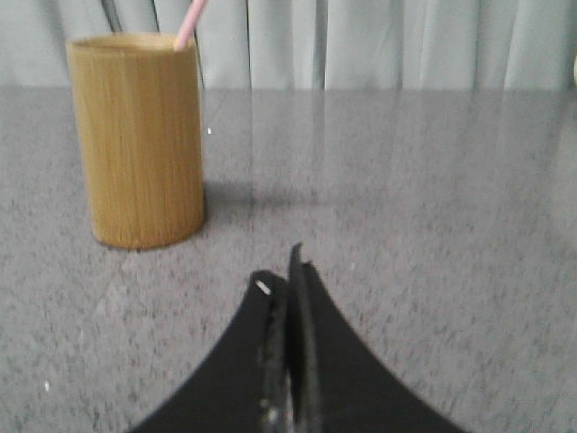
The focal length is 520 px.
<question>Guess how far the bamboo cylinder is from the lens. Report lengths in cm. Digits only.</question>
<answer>31.8</answer>
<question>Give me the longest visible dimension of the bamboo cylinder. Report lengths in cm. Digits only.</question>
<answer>15.2</answer>
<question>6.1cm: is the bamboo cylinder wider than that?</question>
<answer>Yes</answer>
